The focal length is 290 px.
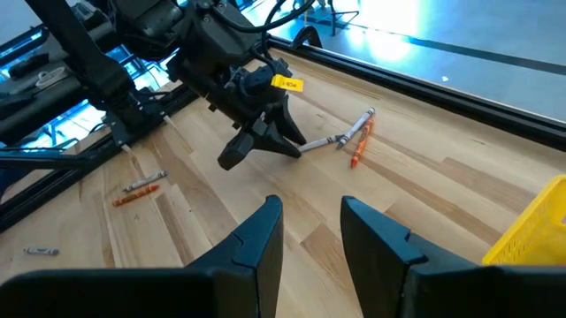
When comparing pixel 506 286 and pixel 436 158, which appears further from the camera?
pixel 436 158

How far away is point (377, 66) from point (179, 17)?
0.323 metres

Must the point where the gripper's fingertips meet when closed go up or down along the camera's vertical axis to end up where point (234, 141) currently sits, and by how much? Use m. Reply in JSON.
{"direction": "up", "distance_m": 0.041}

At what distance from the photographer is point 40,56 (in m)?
1.092

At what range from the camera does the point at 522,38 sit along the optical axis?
1728 millimetres

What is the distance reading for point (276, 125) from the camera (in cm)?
42.6

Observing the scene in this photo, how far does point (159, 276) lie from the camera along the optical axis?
0.034m

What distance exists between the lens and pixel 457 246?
282 millimetres

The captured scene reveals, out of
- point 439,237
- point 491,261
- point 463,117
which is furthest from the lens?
point 463,117

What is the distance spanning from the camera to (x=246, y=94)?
1.231 ft

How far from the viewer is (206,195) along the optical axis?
0.448 m

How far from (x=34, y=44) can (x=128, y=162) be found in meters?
2.663

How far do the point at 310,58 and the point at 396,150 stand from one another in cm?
32.2

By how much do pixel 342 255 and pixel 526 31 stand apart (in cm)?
220.8

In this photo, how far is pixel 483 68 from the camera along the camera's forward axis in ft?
5.493

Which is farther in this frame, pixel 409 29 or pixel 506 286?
pixel 409 29

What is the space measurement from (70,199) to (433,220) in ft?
2.132

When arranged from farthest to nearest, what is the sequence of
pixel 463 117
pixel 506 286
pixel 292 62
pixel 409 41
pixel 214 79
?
pixel 409 41, pixel 292 62, pixel 463 117, pixel 214 79, pixel 506 286

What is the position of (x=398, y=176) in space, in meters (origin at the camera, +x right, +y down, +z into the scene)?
(0.136, 0.022, 0.356)

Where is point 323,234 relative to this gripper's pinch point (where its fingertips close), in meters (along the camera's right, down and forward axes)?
(0.030, 0.071, 0.230)

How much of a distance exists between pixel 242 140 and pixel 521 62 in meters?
1.920

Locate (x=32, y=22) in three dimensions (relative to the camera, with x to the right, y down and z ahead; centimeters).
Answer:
(-211.3, -112.3, 234.3)

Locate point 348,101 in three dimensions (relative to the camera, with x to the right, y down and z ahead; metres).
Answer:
(0.101, -0.097, 0.483)

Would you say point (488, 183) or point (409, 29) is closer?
point (488, 183)

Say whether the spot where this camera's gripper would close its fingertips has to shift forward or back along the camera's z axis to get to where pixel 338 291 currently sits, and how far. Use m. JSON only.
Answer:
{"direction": "forward", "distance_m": 0.182}

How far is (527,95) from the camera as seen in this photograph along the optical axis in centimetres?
144.4

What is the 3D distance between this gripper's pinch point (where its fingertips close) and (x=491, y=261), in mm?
188
